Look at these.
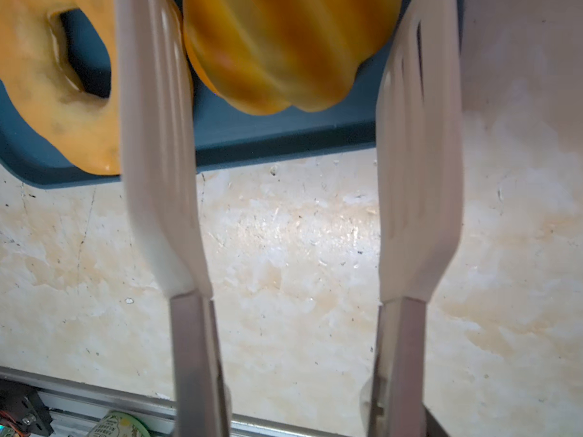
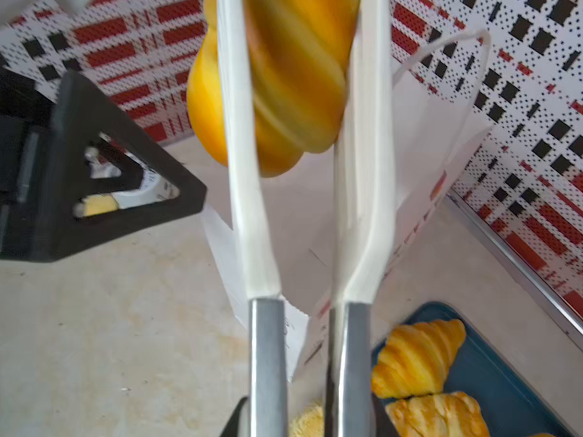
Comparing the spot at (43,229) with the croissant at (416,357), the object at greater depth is the croissant at (416,357).
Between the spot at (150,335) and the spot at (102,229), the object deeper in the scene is the spot at (150,335).
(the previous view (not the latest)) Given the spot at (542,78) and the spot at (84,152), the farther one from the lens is the spot at (84,152).
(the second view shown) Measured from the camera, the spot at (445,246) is 19.9 in away.
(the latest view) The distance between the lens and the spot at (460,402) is 13.7 in.
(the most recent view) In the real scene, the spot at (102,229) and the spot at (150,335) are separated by 13.0 in, point to point.
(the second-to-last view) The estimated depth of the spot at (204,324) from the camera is 2.7 in.
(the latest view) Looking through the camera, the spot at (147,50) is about 20.9 in away.
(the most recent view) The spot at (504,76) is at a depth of 17.3 in.
